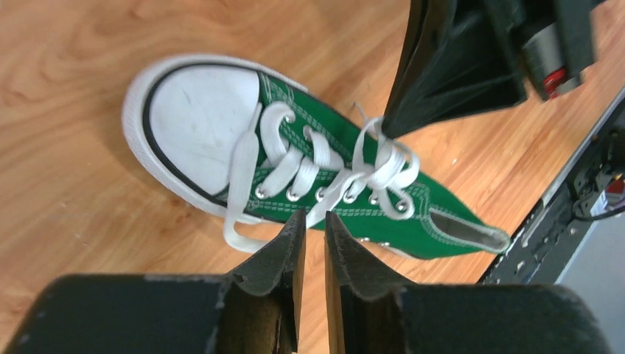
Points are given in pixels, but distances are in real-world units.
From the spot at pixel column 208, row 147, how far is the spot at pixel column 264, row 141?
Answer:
29 mm.
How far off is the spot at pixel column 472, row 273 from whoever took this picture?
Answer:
347 mm.
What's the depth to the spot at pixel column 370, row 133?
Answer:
205 mm.
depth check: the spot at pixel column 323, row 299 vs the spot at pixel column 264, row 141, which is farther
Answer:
The spot at pixel column 323, row 299.
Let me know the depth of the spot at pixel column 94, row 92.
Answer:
173 mm.
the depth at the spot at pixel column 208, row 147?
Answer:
166 mm.
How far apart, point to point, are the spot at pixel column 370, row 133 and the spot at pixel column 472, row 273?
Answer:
236 mm.
